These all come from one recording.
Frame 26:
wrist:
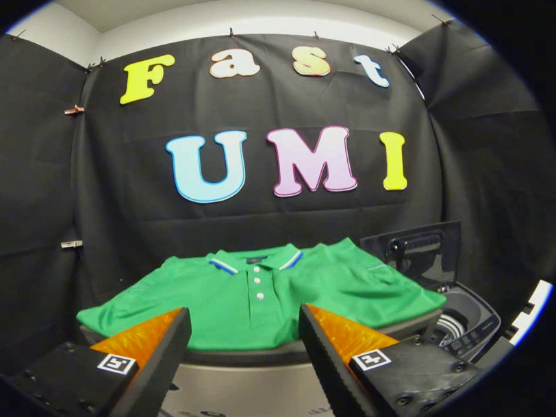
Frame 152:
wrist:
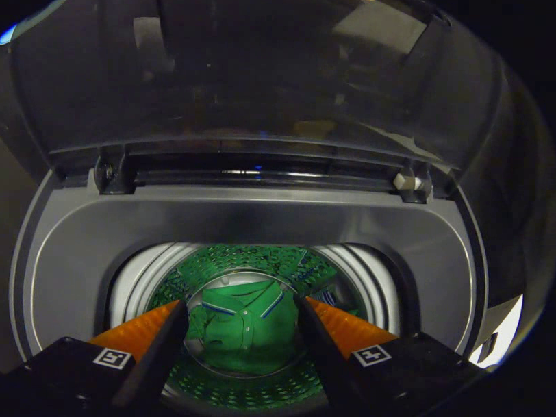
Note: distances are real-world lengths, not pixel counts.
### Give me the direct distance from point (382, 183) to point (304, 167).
78 millimeters.

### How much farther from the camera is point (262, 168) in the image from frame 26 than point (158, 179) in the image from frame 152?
712 millimeters.

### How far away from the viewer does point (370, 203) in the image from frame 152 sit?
166 millimeters.

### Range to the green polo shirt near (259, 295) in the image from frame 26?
244 millimeters.

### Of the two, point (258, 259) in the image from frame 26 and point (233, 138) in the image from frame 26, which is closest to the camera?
Point (258, 259) in the image from frame 26.

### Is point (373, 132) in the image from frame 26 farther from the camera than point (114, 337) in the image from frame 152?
Yep.

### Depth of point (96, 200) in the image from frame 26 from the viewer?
751 millimeters.

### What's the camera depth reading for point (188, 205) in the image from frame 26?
826 millimeters.

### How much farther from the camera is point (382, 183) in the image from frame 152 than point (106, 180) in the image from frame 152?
58 millimeters.

